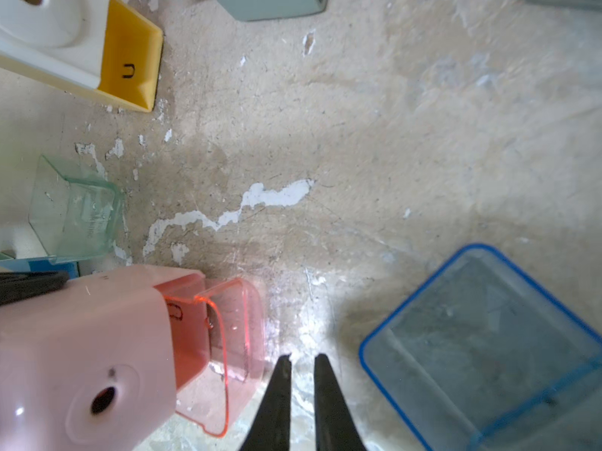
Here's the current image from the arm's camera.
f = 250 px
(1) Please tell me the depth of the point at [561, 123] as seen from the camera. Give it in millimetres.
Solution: 80
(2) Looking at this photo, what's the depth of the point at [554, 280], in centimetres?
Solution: 8.1
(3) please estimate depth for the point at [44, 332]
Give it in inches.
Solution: 3.0
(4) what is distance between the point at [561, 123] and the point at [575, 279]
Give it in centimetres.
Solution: 4.5
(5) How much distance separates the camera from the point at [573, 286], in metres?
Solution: 0.079
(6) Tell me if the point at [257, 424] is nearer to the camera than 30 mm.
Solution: No.
